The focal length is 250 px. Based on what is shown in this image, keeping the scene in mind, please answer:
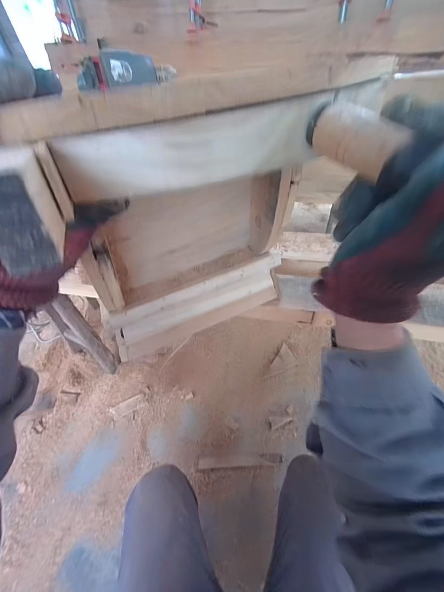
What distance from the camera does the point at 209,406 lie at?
1.015 meters

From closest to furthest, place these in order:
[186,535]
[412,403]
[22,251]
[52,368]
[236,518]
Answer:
[22,251]
[412,403]
[186,535]
[236,518]
[52,368]

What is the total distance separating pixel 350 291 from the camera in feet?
0.560

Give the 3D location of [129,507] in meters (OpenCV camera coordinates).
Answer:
(-0.221, 0.509, 0.611)

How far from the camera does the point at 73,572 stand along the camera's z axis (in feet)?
2.418

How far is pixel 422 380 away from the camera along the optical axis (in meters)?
0.209

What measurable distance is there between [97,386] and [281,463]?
2.580 feet

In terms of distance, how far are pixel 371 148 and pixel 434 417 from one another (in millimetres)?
210

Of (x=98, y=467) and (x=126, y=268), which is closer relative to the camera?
(x=126, y=268)

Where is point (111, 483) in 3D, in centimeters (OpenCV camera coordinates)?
(-38.0, 64.4, 87.2)

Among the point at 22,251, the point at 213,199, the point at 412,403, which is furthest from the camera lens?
the point at 213,199

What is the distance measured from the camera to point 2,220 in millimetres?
104

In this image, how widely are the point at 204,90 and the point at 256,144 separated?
0.044m

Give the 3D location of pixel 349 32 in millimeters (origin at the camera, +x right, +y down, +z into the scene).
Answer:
(460, -951, 918)

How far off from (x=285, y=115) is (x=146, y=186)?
0.342 ft

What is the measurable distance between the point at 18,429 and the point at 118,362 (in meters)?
0.426

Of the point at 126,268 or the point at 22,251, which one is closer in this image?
the point at 22,251

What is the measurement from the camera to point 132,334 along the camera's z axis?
517 millimetres

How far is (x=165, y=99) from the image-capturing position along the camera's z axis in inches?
5.74

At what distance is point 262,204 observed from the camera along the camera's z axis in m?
0.448

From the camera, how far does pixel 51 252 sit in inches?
4.66

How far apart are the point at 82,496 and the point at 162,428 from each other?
12.46 inches

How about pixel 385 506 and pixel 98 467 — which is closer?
pixel 385 506
